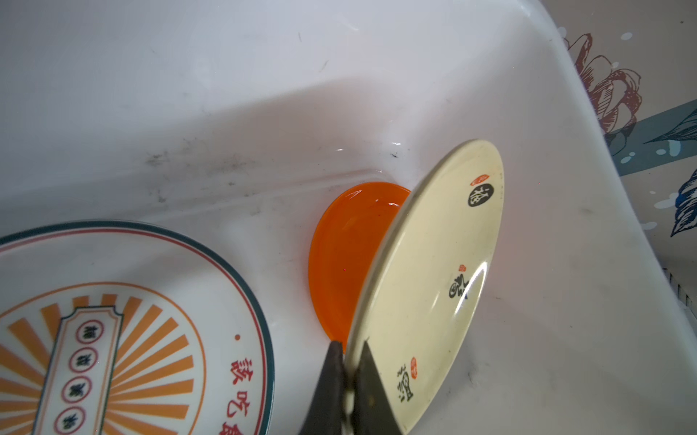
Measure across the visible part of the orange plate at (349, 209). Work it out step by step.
Actual span ≈ 12.2 cm
Opposite edges: (318, 318), (374, 182)
Span in pixels = √((374 − 318)² + (318 − 182)²) = 147 px
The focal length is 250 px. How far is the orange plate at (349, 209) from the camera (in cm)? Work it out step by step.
Depth = focal length × actual span ÷ span in pixels = 250 × 12.2 ÷ 147 = 20.7 cm
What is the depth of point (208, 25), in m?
0.106
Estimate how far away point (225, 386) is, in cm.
15.0
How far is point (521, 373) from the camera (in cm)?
21.4
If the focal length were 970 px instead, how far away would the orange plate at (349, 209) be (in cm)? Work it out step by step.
Depth = focal length × actual span ÷ span in pixels = 970 × 12.2 ÷ 147 = 80.5 cm
